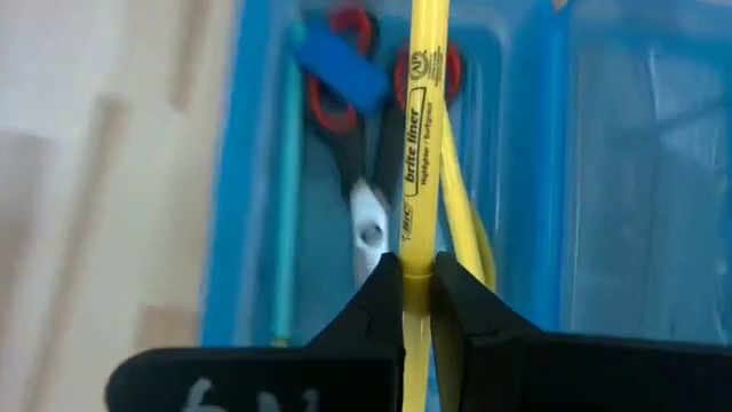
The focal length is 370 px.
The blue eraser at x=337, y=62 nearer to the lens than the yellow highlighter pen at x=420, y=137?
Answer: no
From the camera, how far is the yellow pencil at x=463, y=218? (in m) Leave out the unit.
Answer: 0.165
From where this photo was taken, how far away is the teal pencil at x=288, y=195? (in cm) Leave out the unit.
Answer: 17.8
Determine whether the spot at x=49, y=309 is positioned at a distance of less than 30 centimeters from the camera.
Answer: yes
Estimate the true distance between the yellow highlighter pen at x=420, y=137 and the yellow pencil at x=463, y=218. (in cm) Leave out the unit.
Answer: 8.3
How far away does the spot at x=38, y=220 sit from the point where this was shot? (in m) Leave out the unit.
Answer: 0.183
